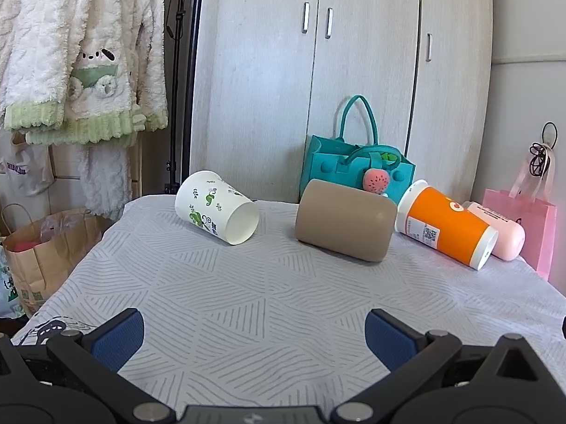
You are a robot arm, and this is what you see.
| the white printed cup at x=209, y=203 est. width | 0.06 metres. |
| deeper object, the white printed cup at x=209, y=203 vs the teal bag at x=335, y=161 | The teal bag. |
| distance between the teal bag at x=335, y=161 and the white printed cup at x=209, y=203 | 0.55 metres. |
| physical length of the white printed cup at x=209, y=203 | 0.10 metres. |
